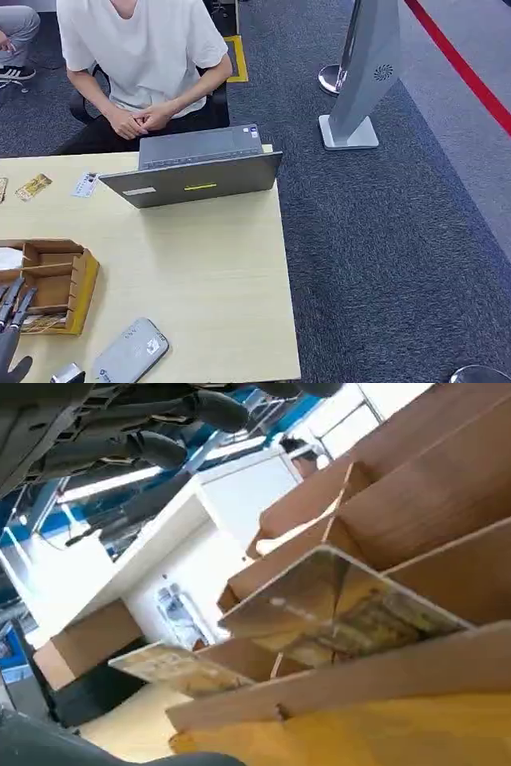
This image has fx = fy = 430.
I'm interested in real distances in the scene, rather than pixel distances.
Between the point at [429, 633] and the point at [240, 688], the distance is 8.3 cm.
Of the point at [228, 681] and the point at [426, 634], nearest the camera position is the point at [426, 634].
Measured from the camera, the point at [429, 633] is 11.1 cm away.
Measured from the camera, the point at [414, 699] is 11.9 cm away.
